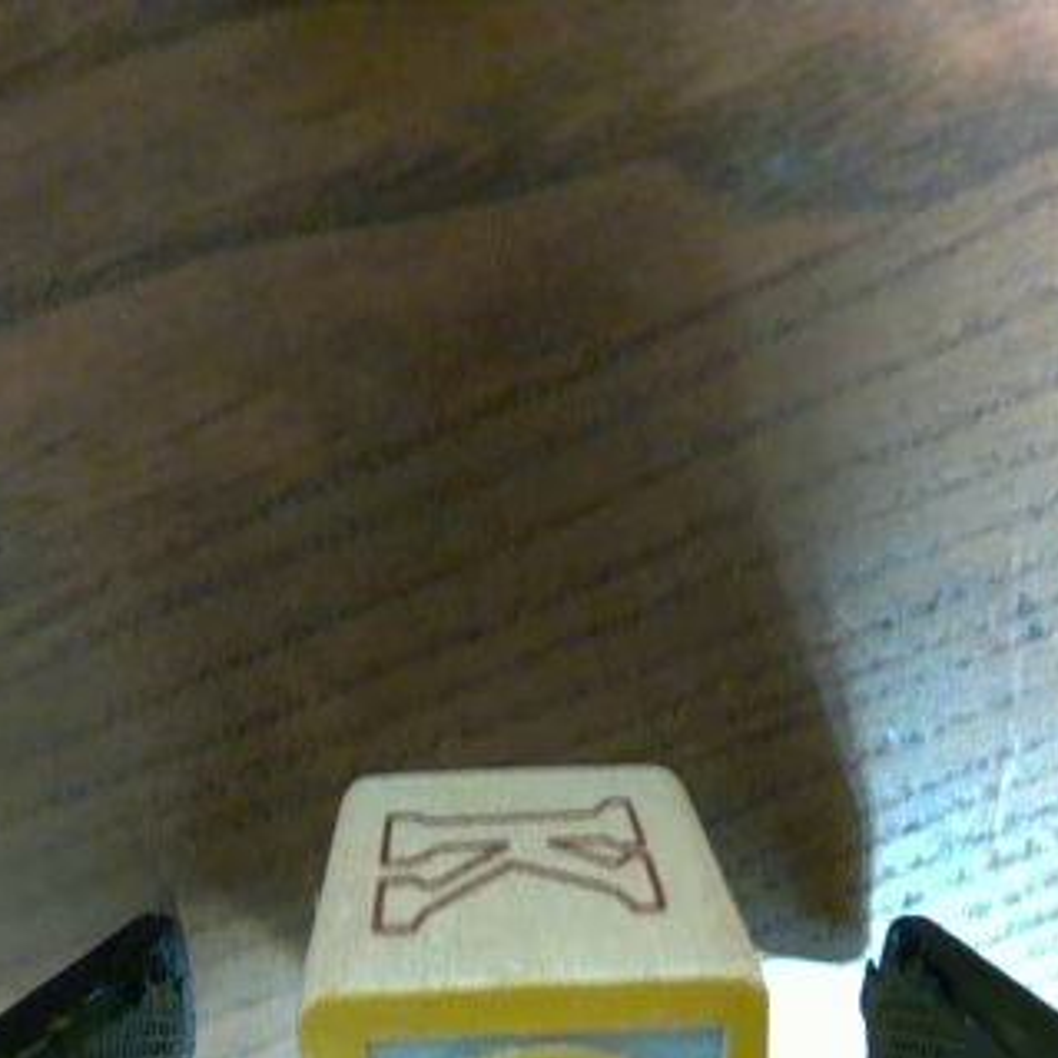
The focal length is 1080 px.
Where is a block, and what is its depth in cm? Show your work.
Location: (532, 1006)
Edge pixels: (306, 980), (761, 980)
Size in pixels = 761 - 306 = 455 px
Real size ≈ 2.8 cm
Depth = focal length * real size / size in pixels = 1080 * 2.8 / 455 = 6.6 cm
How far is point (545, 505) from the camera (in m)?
0.088
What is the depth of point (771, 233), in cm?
8.2
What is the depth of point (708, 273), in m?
0.083
